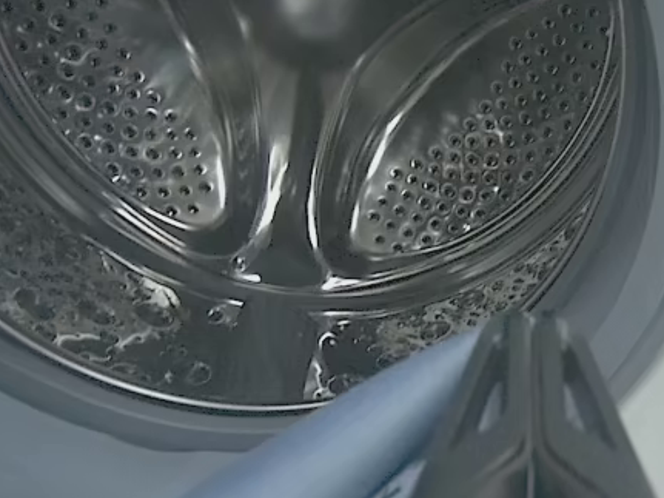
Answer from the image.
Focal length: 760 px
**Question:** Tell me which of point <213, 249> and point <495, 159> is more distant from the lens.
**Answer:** point <213, 249>

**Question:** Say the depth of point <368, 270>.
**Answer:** roughly 26.1 inches

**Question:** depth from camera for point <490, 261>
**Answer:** roughly 24.4 inches

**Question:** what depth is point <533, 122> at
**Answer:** roughly 23.1 inches

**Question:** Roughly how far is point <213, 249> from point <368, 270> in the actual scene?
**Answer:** roughly 5.4 inches

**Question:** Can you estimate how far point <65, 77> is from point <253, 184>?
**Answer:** roughly 6.1 inches

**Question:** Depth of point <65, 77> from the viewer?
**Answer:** roughly 25.9 inches

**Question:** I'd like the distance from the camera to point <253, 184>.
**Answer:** roughly 26.9 inches

